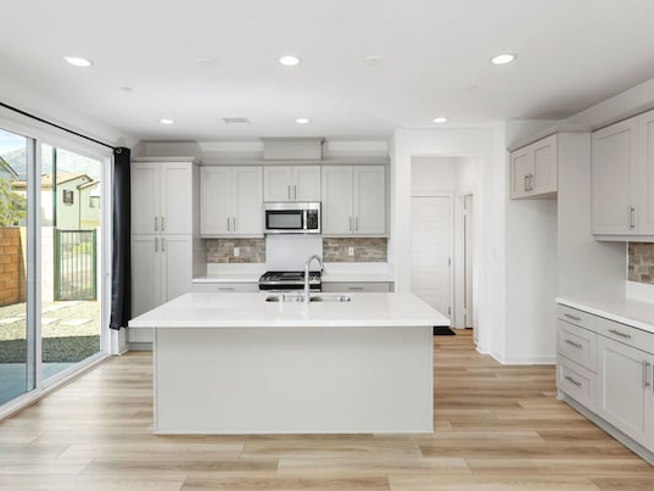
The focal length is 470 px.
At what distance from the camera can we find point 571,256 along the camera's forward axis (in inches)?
149

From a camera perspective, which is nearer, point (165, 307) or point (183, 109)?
point (165, 307)

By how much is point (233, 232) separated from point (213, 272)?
666mm

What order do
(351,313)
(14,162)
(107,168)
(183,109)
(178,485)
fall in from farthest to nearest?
(107,168) → (183,109) → (14,162) → (351,313) → (178,485)

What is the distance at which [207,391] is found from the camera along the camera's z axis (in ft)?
10.3

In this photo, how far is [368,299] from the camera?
12.1 feet

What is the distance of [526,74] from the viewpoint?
135 inches

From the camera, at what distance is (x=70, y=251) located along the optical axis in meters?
4.52

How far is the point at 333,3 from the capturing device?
234 cm

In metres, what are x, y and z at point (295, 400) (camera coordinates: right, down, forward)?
(-0.22, 1.05, 3.17)

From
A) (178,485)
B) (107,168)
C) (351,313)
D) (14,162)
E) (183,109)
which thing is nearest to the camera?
(178,485)

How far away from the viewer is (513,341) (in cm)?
487

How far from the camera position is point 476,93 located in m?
3.87

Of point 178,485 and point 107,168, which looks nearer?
point 178,485

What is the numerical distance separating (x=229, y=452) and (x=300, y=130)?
3.51 metres

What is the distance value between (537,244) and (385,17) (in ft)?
10.6

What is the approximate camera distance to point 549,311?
4854mm

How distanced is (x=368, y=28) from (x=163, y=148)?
4.02 metres

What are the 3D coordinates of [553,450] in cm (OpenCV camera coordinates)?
(142, 128, 293)

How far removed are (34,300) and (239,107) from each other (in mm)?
2401

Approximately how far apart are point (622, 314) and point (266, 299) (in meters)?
2.47

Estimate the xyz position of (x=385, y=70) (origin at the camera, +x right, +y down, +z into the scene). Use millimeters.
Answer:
(414, -1245, 3311)

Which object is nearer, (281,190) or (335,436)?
(335,436)
